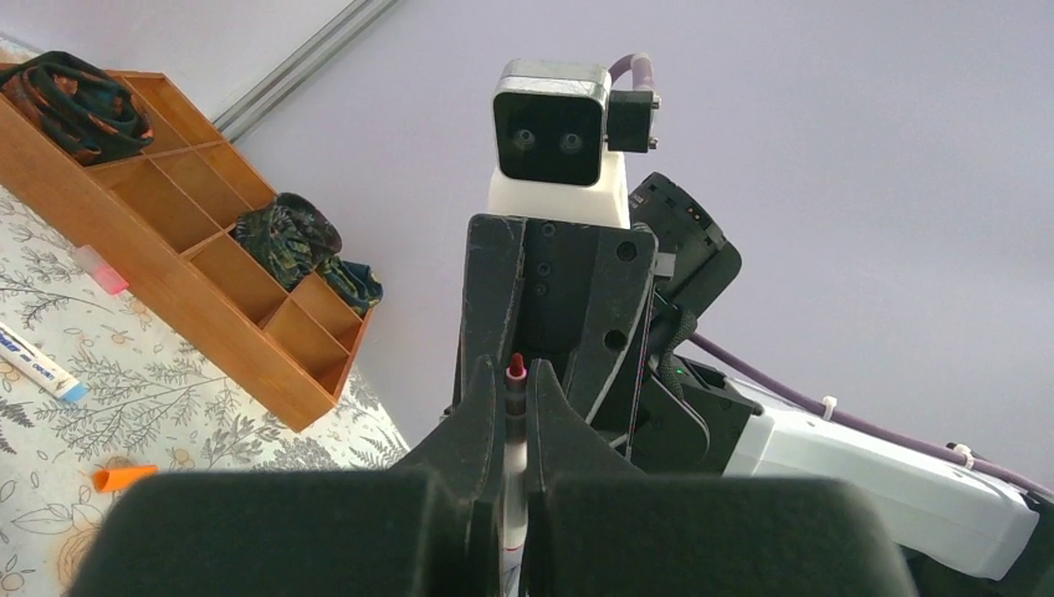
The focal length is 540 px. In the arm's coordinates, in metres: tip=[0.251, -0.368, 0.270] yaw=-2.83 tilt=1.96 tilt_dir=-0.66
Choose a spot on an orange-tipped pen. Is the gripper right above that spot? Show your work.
Orange-tipped pen: pixel (111, 479)
Where the gripper would land: below the picture
Gap right in the picture ~ -0.054 m
Gap up in the picture ~ 0.140 m
Picture right, in the arm's axes = (cos(yaw), sin(yaw)) = (cos(-2.83), sin(-2.83)) = (-0.952, -0.307)
Picture up, in the arm's axes = (-sin(yaw), cos(yaw)) = (0.307, -0.952)
Move = gap right * picture right + gap up * picture up = -0.054 * (-0.952, -0.307) + 0.140 * (0.307, -0.952) = (0.094, -0.117) m
Goal = tip + move = (0.251, -0.368) + (0.094, -0.117) = (0.345, -0.485) m
Distance to move = sqrt(0.094**2 + (-0.117)**2) = 0.150 m
Lined up (within 0.02 m)? 0.150 >= 0.02, so no
